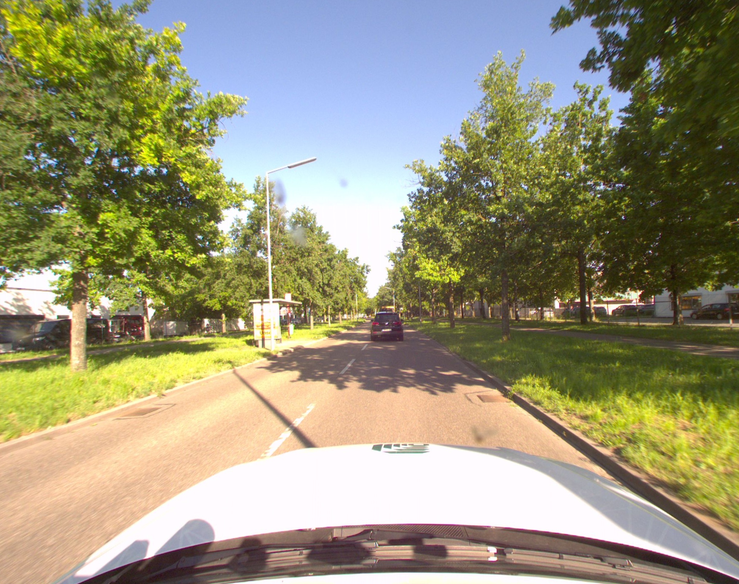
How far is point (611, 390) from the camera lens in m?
5.41

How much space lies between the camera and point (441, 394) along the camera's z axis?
6.41 metres

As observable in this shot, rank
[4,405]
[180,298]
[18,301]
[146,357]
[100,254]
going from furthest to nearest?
[180,298] > [18,301] > [146,357] > [100,254] > [4,405]

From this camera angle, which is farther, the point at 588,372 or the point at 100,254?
the point at 100,254

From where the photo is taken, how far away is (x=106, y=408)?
646cm

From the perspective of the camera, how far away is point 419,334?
2613 centimetres

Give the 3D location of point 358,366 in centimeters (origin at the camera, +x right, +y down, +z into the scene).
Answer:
(-31, 217, 1033)

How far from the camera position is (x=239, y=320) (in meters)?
50.2

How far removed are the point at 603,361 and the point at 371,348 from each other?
370 inches

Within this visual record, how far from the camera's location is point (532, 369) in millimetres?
7971

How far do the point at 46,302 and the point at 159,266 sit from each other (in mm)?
24549

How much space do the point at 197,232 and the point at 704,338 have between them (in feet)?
54.0

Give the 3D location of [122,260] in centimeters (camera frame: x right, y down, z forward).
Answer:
(-671, -84, 1023)

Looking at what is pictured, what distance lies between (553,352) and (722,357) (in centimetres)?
391

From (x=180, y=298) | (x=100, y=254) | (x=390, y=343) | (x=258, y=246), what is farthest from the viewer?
(x=180, y=298)

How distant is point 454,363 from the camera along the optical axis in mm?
10300

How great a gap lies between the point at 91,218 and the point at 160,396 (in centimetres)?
498

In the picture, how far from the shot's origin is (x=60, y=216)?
1006 cm

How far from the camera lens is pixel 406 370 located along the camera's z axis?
9403 mm

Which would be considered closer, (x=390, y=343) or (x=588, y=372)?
(x=588, y=372)

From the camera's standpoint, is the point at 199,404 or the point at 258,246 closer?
the point at 199,404

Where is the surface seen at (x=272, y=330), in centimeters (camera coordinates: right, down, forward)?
(-446, 180, 1669)

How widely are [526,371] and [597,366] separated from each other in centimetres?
207
